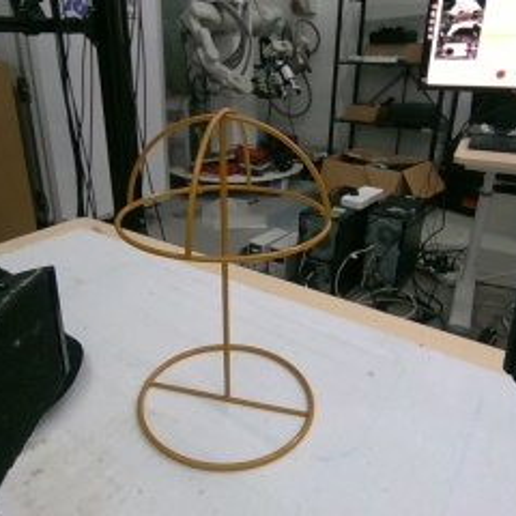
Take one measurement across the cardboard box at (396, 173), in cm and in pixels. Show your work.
Real size ≈ 64.8 cm
Edges: (323, 168), (439, 176)
Apparent size = √((439 - 323)² + (176 - 168)²) = 116 px
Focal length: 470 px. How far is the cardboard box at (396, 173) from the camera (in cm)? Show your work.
Distance = focal length × real size / apparent size = 470 × 64.8 / 116 = 262.6 cm
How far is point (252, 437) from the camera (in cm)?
37.6
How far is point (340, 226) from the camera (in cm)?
167.8
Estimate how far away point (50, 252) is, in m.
0.72
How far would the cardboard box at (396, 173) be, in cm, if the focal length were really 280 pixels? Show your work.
Distance = focal length × real size / apparent size = 280 × 64.8 / 116 = 156.4 cm
